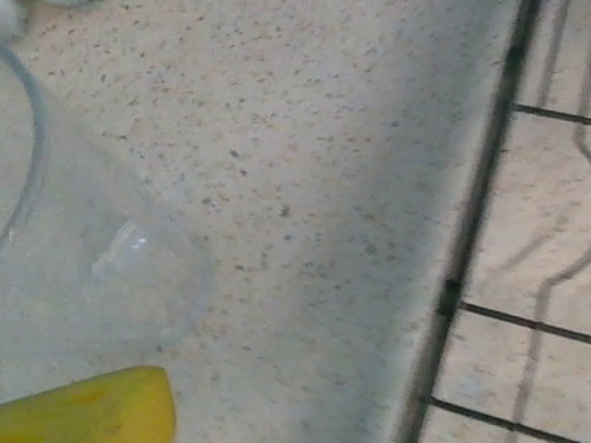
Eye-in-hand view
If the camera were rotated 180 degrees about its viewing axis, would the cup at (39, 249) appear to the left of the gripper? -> no
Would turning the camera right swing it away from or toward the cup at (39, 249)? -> away from
